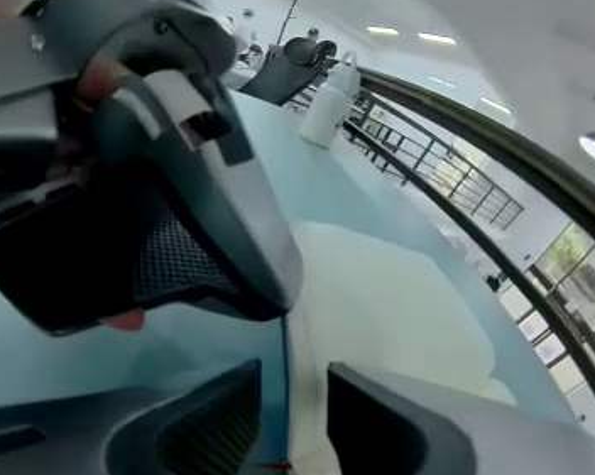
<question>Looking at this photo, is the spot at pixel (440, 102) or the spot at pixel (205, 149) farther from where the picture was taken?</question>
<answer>spot at pixel (440, 102)</answer>
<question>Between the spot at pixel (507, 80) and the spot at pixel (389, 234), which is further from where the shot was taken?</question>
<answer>spot at pixel (507, 80)</answer>
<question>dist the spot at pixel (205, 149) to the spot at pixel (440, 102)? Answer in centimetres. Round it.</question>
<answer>75</answer>
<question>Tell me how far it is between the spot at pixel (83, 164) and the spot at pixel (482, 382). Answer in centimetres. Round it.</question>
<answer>30</answer>
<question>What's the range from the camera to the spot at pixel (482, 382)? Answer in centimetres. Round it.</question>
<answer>16</answer>
